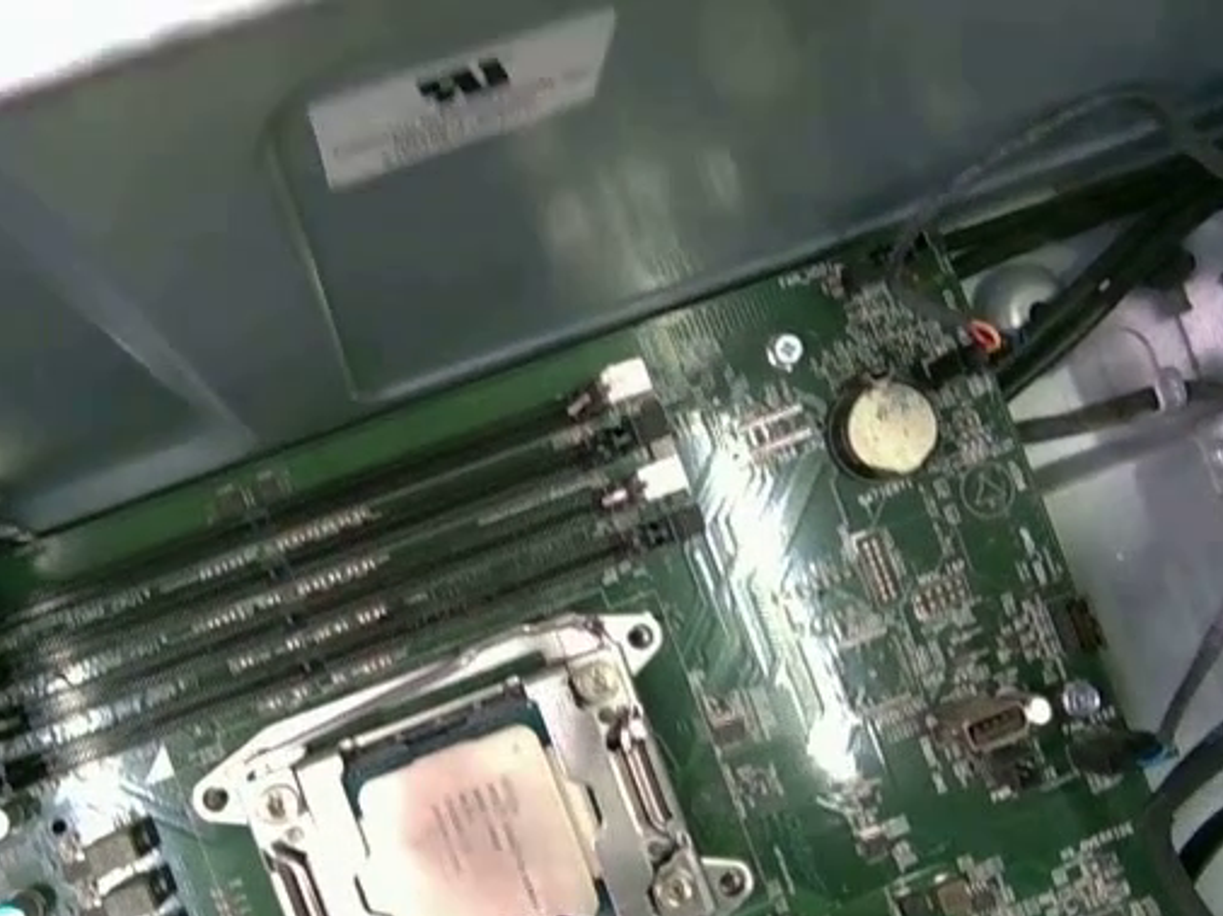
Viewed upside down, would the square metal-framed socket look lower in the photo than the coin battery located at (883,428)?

no

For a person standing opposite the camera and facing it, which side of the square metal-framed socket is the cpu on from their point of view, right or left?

left

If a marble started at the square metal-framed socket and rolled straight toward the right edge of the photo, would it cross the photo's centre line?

yes

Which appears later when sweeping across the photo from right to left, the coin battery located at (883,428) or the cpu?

the cpu

